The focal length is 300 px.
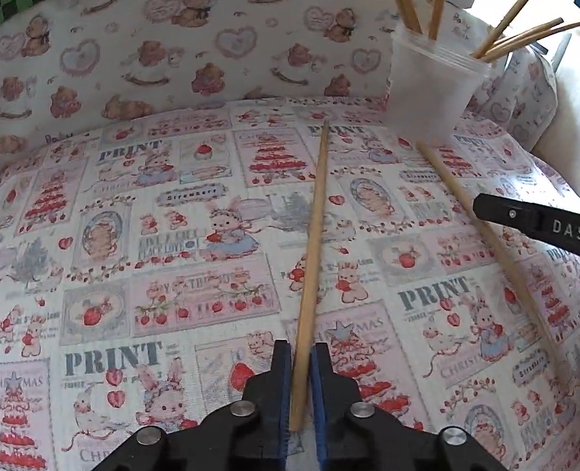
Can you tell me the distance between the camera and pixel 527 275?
176 millimetres

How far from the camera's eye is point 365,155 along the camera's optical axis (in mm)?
235

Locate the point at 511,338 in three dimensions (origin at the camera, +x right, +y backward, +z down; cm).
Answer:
(13.7, -14.1, 5.9)

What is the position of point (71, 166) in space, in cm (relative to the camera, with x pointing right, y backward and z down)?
(-17.8, -19.6, -6.2)

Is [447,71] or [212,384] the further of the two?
[447,71]

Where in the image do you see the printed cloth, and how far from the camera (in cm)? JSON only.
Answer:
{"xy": [126, 264], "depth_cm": 14.6}

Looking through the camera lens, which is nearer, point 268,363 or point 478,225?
point 268,363

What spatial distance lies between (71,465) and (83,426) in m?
0.021

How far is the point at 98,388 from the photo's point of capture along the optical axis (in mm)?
103

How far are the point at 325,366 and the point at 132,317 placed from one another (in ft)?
0.311

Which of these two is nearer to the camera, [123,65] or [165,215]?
[165,215]

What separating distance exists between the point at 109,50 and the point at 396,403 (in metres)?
0.306

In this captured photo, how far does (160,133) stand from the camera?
8.92 inches

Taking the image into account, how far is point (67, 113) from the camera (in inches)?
7.84

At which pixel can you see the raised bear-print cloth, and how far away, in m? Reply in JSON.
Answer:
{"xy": [200, 43], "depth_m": 0.209}

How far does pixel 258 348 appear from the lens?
127 millimetres

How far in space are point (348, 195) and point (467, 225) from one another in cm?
9.5

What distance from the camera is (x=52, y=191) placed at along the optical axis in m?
0.178

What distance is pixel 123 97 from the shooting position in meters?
0.217
